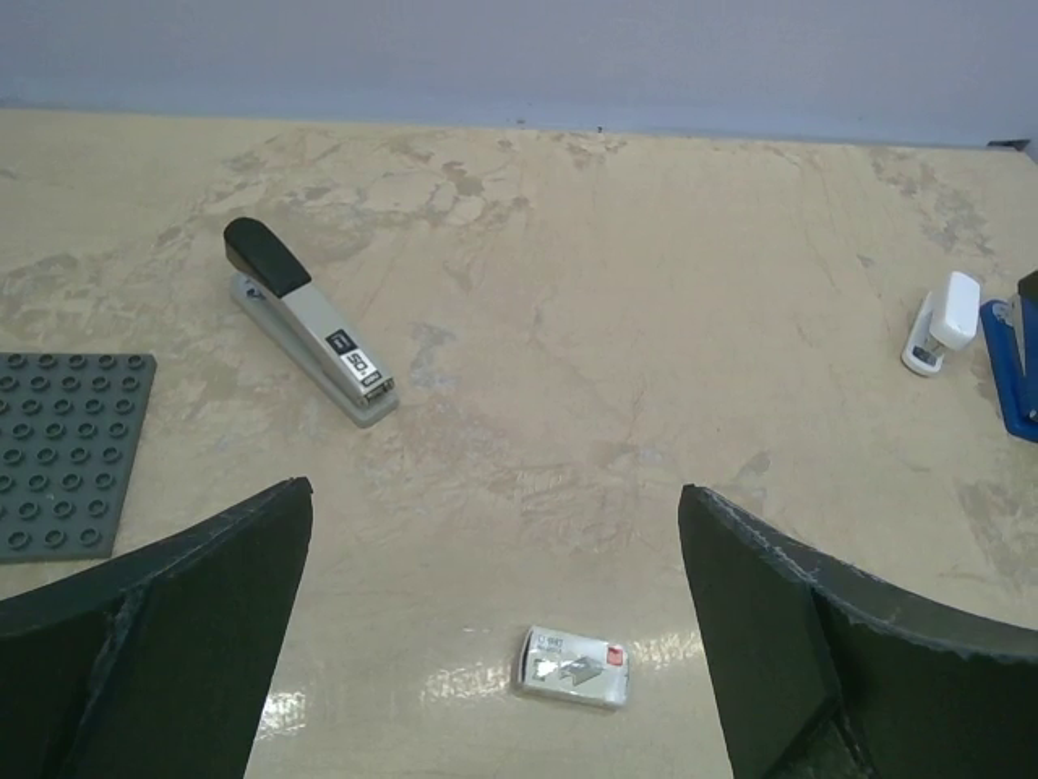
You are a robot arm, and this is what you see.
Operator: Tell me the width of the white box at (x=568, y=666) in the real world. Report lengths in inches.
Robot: Approx. 1.2 in.
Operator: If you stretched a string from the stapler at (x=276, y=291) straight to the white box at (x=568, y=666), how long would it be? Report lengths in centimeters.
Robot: Approx. 27.4 cm.
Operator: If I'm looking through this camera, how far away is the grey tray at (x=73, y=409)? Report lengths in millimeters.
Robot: Approx. 363 mm.
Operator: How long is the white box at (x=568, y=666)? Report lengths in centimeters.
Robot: Approx. 5.7 cm.
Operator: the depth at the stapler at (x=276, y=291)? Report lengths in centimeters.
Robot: Approx. 38.3 cm.
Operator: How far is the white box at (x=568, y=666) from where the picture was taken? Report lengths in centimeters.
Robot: Approx. 33.0 cm.
